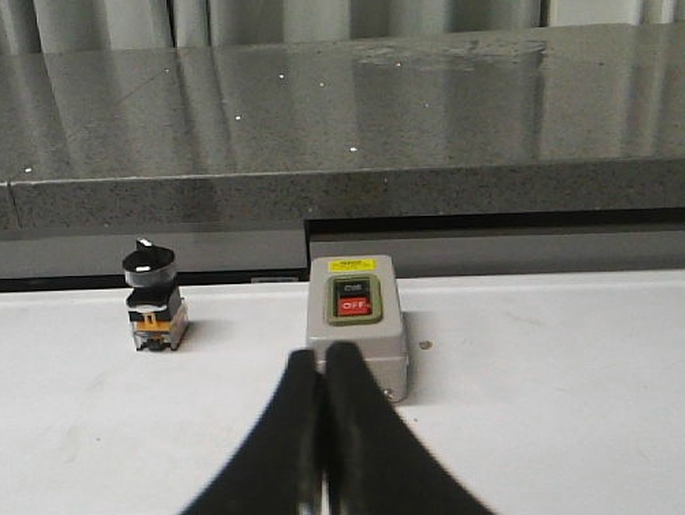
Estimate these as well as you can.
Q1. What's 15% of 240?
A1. 15% of 240 is 36.

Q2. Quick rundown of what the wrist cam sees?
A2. A grey switch box and a small black rotary-style switch sit on a white surface. Behind them is a dark, polished stone-like slab with pale panels along the top. Dark gripper fingers come in from the bottom of the frame.

Q3. delta depth the surface at column 314, row 200 vs the surface at column 639, row 454, in inches?
A3. 5.4

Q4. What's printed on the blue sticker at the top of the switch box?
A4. The sticker is yellow, and its print is too blurry to read.

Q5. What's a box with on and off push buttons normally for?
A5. It's used to switch power to a machine or motor on and off by hand.

